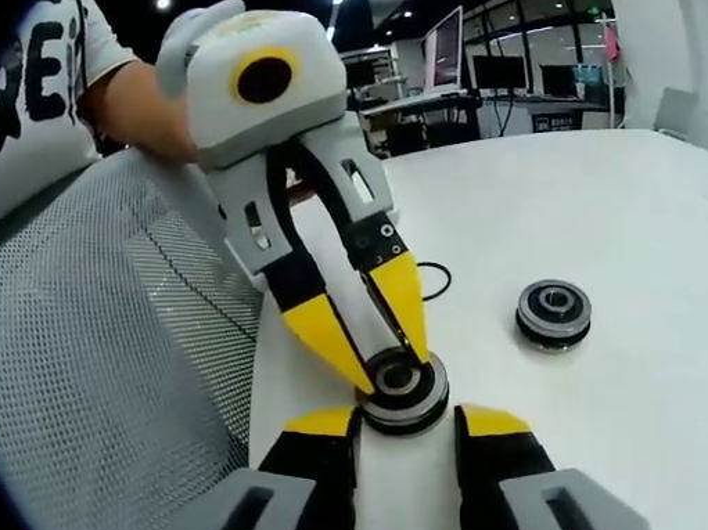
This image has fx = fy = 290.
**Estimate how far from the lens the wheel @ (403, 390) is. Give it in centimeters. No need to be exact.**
11 centimeters

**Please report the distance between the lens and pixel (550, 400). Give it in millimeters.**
98 millimeters

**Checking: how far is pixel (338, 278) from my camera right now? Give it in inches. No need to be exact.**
9 inches

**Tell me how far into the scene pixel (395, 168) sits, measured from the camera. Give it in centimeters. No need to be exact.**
49 centimeters

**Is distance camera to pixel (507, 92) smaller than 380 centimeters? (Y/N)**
Y

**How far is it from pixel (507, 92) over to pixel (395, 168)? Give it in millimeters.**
2448 millimeters

